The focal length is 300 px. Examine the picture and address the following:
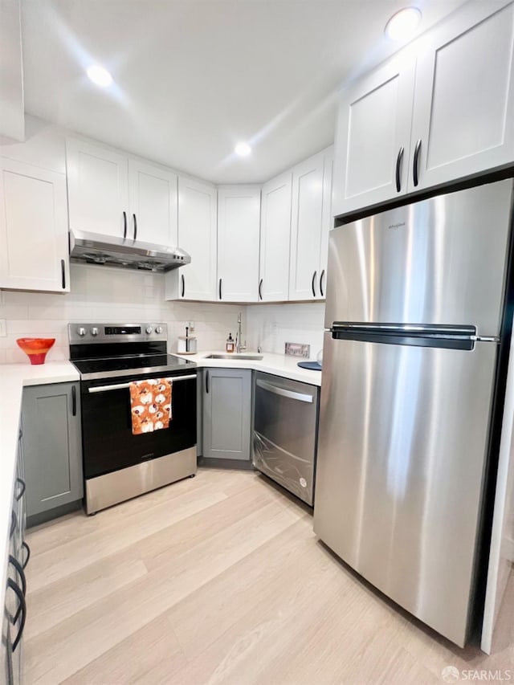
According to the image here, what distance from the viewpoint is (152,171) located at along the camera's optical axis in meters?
2.28

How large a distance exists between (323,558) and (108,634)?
1.03 meters

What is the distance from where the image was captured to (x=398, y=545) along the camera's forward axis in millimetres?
1248

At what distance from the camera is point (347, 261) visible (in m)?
1.39

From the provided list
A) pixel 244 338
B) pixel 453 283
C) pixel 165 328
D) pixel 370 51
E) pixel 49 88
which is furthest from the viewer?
pixel 244 338

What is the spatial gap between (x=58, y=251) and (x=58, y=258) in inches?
1.8

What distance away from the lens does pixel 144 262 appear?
2.41 metres

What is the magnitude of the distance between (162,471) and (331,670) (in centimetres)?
144

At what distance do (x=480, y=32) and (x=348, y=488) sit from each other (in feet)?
6.21

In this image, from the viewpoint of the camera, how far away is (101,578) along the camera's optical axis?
1438mm

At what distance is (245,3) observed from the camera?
3.70ft

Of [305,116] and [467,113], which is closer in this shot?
[467,113]

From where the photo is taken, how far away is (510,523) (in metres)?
1.19

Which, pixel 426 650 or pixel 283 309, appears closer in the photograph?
pixel 426 650

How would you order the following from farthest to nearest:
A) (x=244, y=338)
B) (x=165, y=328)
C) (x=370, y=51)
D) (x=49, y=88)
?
(x=244, y=338) > (x=165, y=328) > (x=49, y=88) > (x=370, y=51)

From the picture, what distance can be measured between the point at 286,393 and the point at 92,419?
1212 millimetres

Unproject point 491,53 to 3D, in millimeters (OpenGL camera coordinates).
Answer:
(820, 1013, -1039)

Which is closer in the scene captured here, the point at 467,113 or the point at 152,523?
the point at 467,113

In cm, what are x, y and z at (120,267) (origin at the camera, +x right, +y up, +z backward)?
(-111, 61, -242)

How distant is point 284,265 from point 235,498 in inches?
69.9

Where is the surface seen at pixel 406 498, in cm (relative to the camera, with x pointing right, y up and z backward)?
(61, -64, -121)

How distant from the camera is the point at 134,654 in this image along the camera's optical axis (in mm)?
1127

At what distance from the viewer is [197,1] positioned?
1.12m
